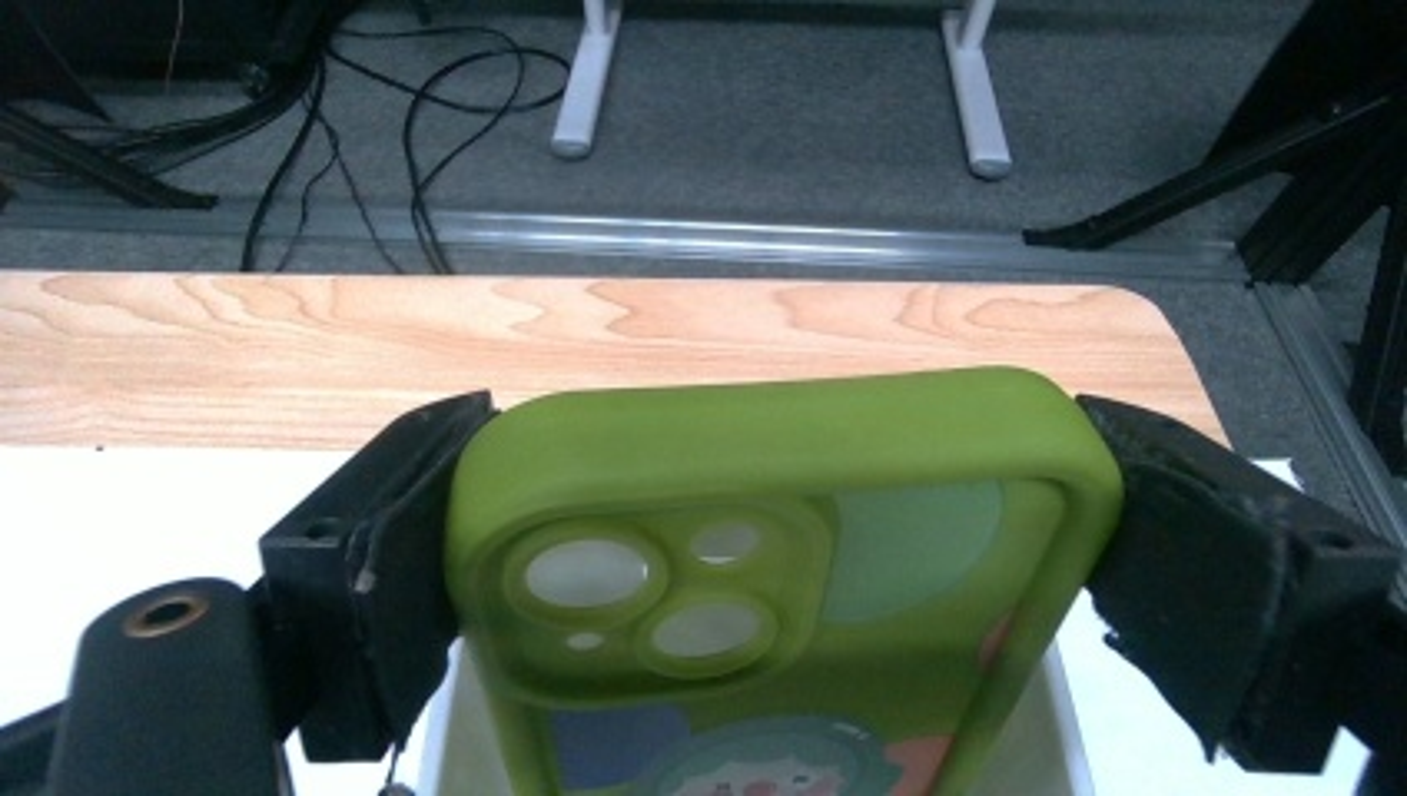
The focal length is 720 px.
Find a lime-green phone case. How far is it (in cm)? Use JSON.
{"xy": [768, 565], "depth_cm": 7.7}
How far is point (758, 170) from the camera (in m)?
1.303
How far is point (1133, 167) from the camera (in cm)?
132.2
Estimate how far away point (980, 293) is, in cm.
31.5
